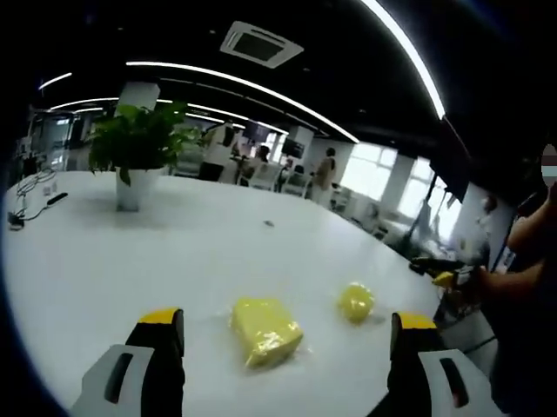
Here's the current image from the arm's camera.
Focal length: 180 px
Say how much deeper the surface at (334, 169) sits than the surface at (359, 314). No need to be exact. 129 inches
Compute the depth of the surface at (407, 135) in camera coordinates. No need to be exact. 129 inches
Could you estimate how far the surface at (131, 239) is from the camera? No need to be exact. 12 inches
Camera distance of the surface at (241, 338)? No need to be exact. 8 inches
